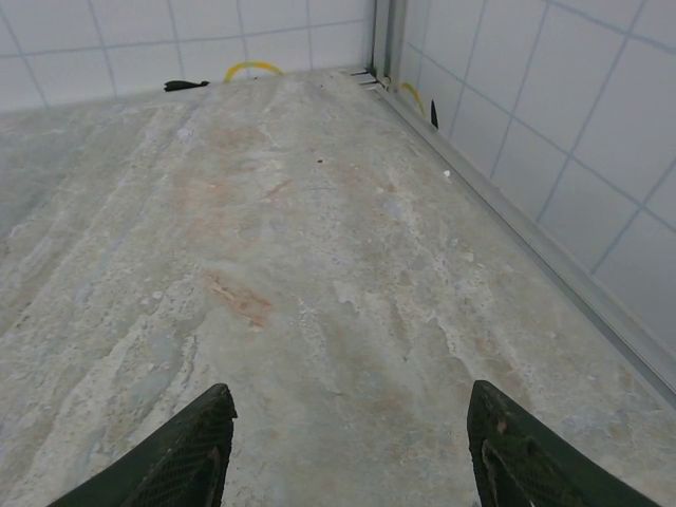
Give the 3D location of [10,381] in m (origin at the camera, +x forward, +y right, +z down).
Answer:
(0.204, -0.166, 0.064)

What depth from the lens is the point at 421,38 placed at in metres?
0.466

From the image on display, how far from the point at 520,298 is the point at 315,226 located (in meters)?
0.140

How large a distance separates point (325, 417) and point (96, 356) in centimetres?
12.5

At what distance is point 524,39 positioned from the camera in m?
0.330

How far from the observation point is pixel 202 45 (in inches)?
17.95

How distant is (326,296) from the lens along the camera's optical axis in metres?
0.246

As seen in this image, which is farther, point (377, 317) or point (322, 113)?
point (322, 113)

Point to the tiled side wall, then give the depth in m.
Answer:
(549,137), 0.331 m

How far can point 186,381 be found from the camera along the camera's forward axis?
20.6cm

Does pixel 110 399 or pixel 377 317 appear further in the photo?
pixel 377 317

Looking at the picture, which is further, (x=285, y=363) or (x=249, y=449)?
(x=285, y=363)

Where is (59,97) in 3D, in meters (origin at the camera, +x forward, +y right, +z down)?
(0.440, -0.304, -0.169)

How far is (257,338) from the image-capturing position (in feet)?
0.737

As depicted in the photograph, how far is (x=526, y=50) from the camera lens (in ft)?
1.085

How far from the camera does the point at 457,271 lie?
0.858 feet

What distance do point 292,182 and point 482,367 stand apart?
0.195m

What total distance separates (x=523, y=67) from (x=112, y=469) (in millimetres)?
382
